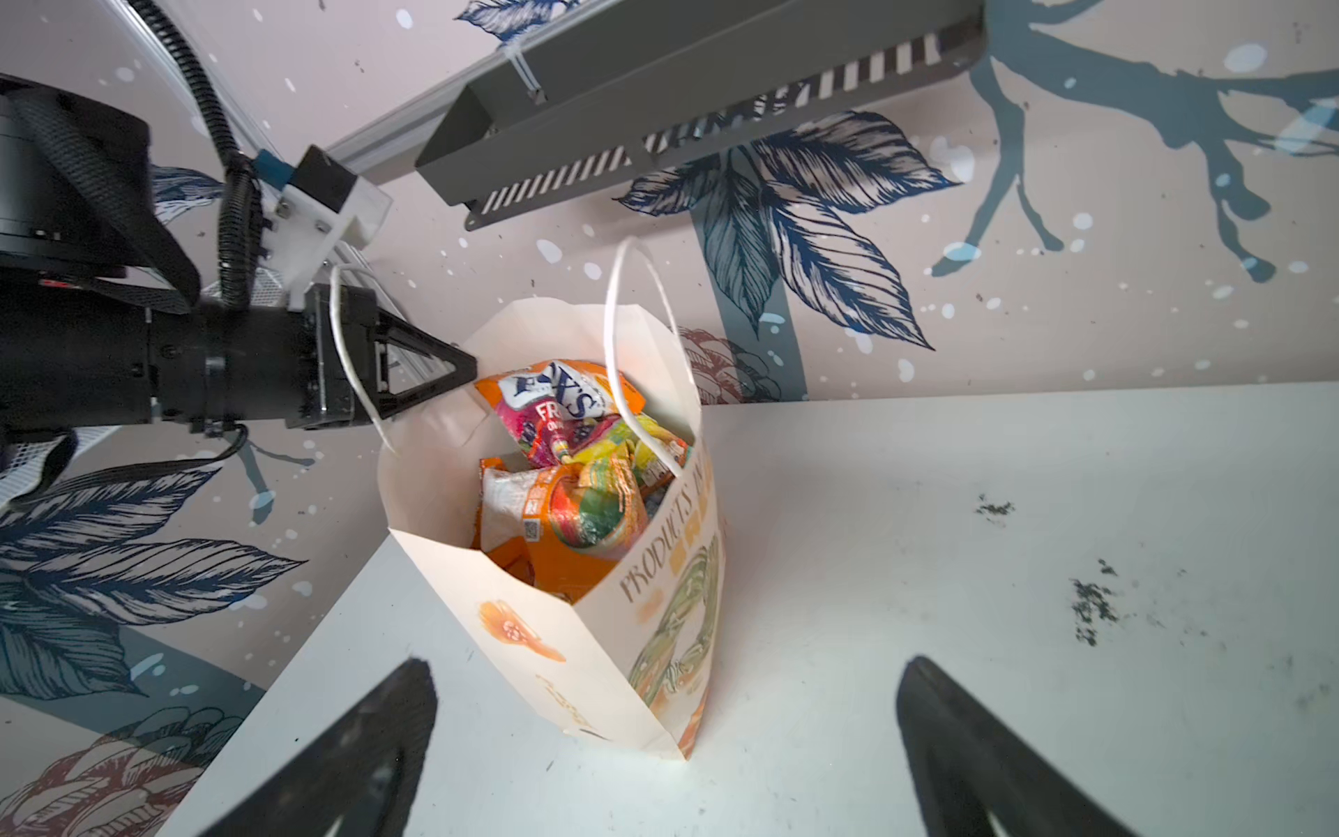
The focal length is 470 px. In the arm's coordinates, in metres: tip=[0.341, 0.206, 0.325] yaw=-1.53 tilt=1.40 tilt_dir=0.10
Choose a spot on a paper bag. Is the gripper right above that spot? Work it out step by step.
Paper bag: pixel (522, 637)
Where the gripper would land: below the image
Gap right in the image ≈ -0.121 m
Gap up in the image ≈ 0.088 m
Image right, in the arm's axes = (cos(yaw), sin(yaw)) = (cos(-1.53), sin(-1.53)) = (0.041, -0.999)
Image up, in the arm's axes = (-sin(yaw), cos(yaw)) = (0.999, 0.041)
Move = gap right × image right + gap up × image up = -0.121 × (0.041, -0.999) + 0.088 × (0.999, 0.041) = (0.083, 0.124) m
New position = tip + move = (0.341, 0.206) + (0.083, 0.124) = (0.424, 0.330) m
Distance to move = √(0.083² + 0.124²) = 0.149 m
Lined up (within 0.02 m)? 0.149 ≥ 0.02, so no
